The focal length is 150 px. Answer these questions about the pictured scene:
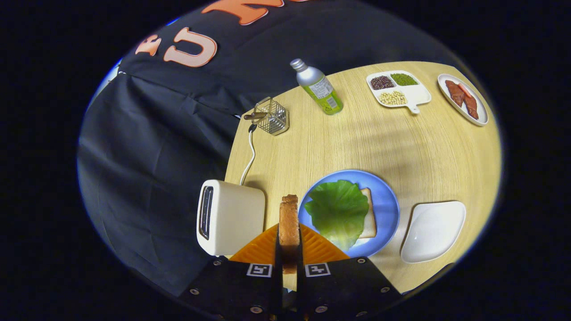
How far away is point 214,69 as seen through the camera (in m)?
0.505

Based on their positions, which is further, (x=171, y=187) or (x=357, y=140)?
(x=171, y=187)

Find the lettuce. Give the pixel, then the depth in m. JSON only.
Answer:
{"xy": [337, 211], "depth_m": 0.255}

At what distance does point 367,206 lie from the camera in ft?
0.756

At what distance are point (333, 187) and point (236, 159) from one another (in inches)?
18.71

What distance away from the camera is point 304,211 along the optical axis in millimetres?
306

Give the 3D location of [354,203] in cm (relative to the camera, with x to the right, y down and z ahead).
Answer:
(12.2, 7.8, 24.4)

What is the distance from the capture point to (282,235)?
0.345 feet

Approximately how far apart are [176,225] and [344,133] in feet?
3.237

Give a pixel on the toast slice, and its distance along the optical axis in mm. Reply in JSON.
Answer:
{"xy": [289, 225], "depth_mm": 112}

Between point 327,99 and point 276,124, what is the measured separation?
0.187 meters

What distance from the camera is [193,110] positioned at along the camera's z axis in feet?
2.490

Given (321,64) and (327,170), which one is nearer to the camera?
(327,170)

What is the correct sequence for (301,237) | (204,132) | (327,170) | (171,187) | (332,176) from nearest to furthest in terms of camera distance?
1. (301,237)
2. (332,176)
3. (327,170)
4. (171,187)
5. (204,132)

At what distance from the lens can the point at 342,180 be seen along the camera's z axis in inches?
10.91

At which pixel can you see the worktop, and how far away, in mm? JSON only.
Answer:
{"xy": [357, 142], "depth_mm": 308}

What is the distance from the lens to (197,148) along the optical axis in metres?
0.856

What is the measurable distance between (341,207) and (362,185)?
0.218ft

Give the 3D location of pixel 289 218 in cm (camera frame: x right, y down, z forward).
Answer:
(0.0, 5.1, 11.8)

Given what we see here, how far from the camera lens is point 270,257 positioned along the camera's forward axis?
0.082 metres
